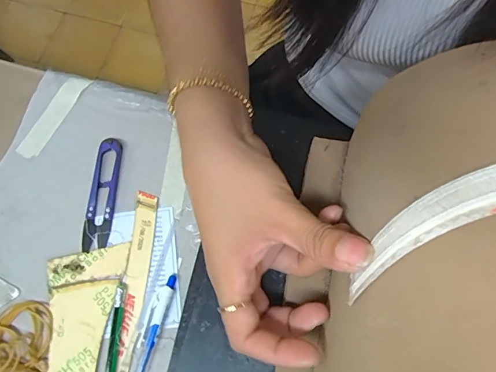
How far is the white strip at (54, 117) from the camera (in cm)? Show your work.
Edge pixels: (81, 77), (23, 156)
Physical span ≈ 8.8 cm
Apparent span = √((81 - 23)² + (156 - 77)²) = 98 px
Focal length ≈ 390 px
Distance = focal length · physical span / apparent span = 390 · 8.8 / 98 = 35.0 cm
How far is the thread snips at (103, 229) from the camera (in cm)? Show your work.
Edge pixels: (113, 138), (93, 249)
Physical span ≈ 9.4 cm
Apparent span = √((113 - 93)² + (249 - 138)²) = 113 px
Distance = focal length · physical span / apparent span = 390 · 9.4 / 113 = 32.4 cm
